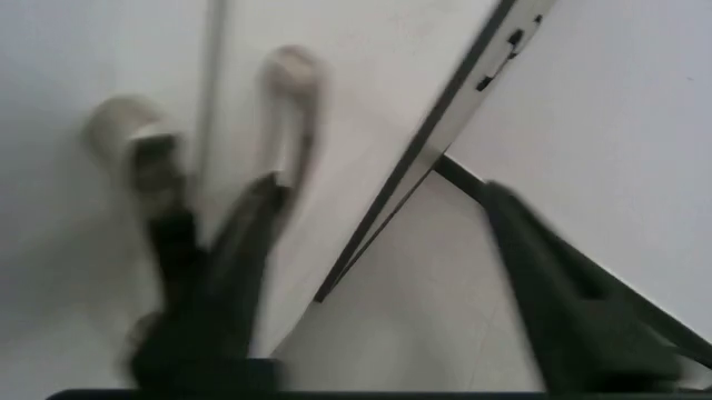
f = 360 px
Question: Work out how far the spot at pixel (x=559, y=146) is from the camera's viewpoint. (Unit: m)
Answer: It's about 0.91 meters away.

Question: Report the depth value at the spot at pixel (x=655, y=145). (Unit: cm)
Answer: The depth is 81 centimeters.

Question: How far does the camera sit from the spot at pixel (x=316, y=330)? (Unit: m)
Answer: About 0.75 meters from the camera.

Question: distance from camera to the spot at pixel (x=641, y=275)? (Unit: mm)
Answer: The spot at pixel (x=641, y=275) sits about 972 millimeters away.

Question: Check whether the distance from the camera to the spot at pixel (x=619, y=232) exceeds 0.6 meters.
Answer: yes

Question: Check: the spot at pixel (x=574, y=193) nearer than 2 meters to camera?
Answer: yes

